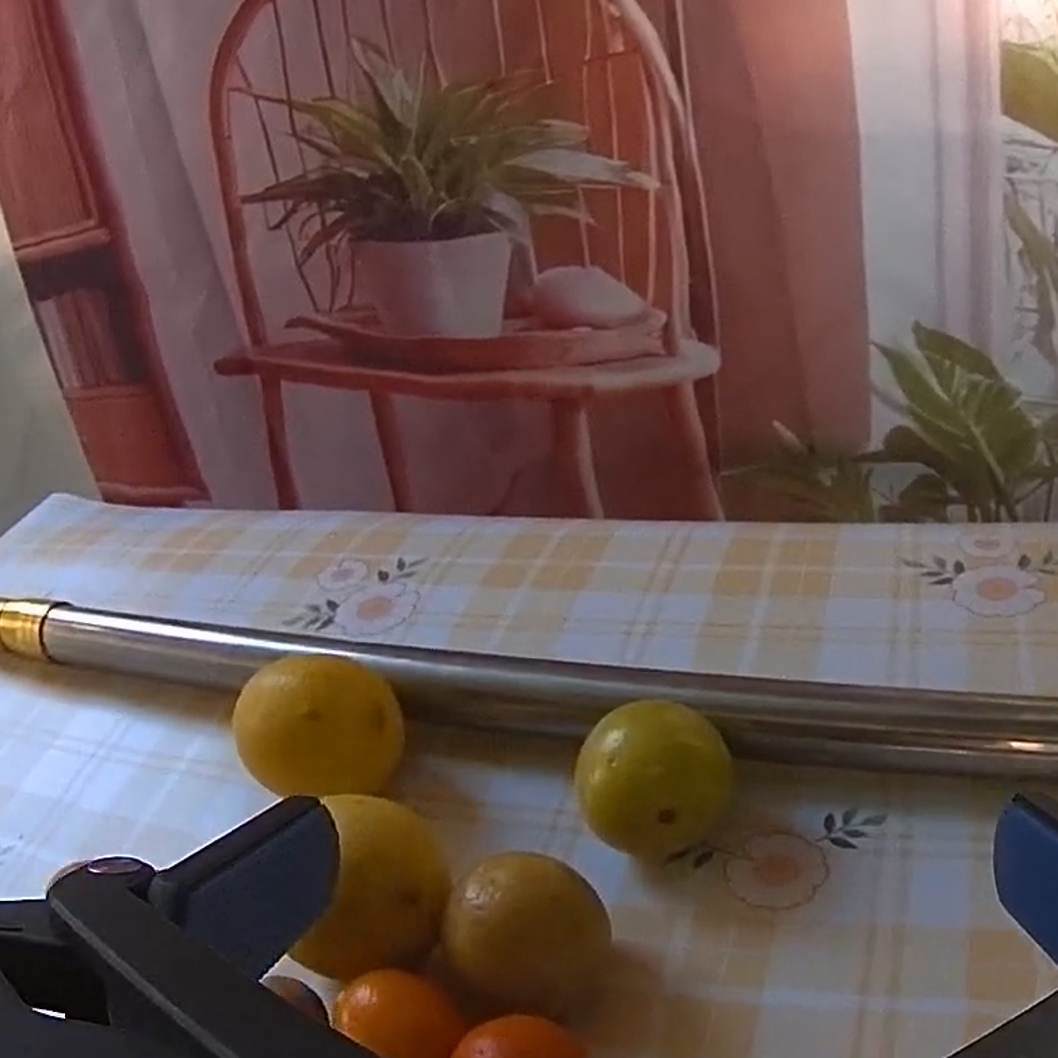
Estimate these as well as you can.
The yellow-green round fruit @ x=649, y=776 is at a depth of 29.0 centimeters.
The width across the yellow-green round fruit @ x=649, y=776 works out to 4.7 centimeters.
